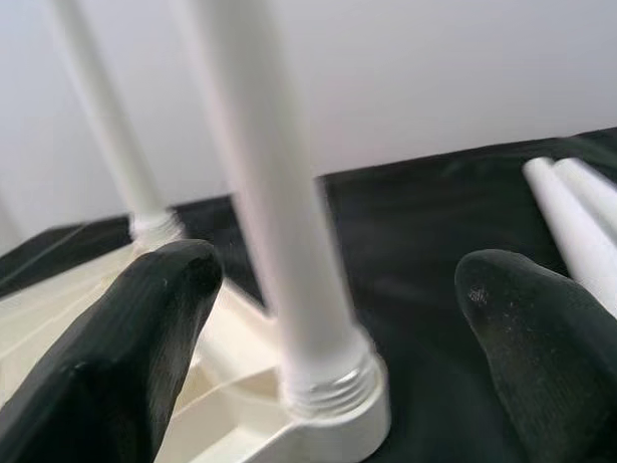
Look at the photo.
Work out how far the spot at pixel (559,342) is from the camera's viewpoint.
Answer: The spot at pixel (559,342) lies at roughly 2.6 in from the camera.
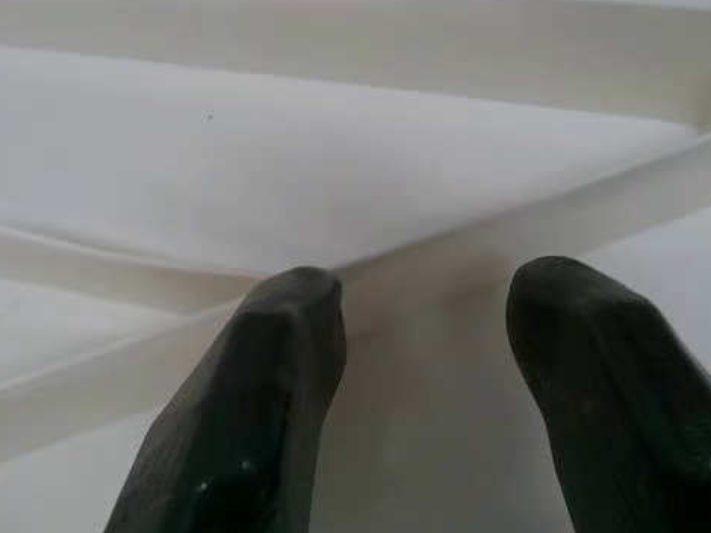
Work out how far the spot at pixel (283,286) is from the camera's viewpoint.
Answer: The spot at pixel (283,286) lies at roughly 3.4 in from the camera.
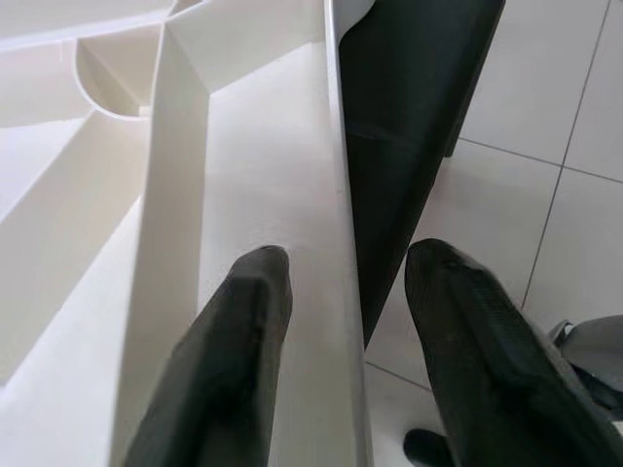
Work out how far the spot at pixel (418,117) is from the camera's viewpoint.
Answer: The spot at pixel (418,117) lies at roughly 7.0 in from the camera.
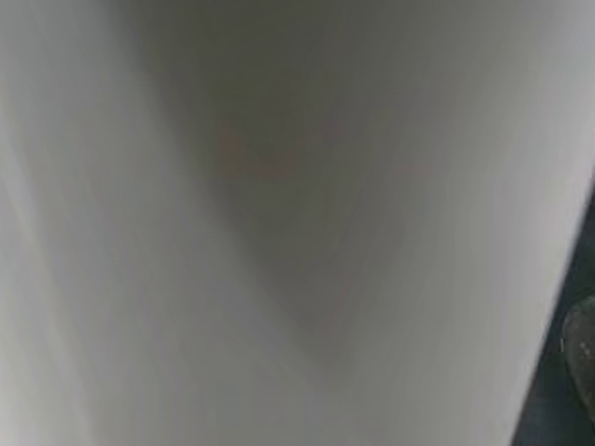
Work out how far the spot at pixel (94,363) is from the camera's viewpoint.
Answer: The spot at pixel (94,363) lies at roughly 1.9 in from the camera.
